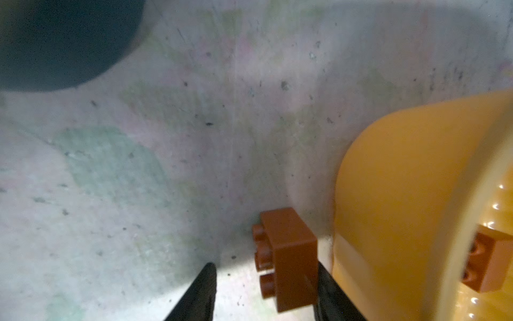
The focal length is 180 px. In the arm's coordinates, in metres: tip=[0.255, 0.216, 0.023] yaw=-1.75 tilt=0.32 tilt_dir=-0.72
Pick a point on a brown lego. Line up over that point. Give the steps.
Brown lego: pixel (286, 241)
Where the gripper would land: (258, 271)
Gap right in the image ~ 0.009 m
Gap up in the image ~ 0.024 m
Image right, in the arm's axes = (cos(yaw), sin(yaw)) = (cos(-1.75), sin(-1.75)) = (-0.178, -0.984)
Image up, in the arm's axes = (-sin(yaw), cos(yaw)) = (0.984, -0.178)
Move = gap right * image right + gap up * image up = 0.009 * (-0.178, -0.984) + 0.024 * (0.984, -0.178) = (0.022, -0.013) m
New position = tip + move = (0.255, 0.216) + (0.022, -0.013) = (0.277, 0.203) m
Distance to move = sqrt(0.022**2 + (-0.013)**2) = 0.026 m
Lined up before moving (within 0.02 m)? 0.026 >= 0.02, so no
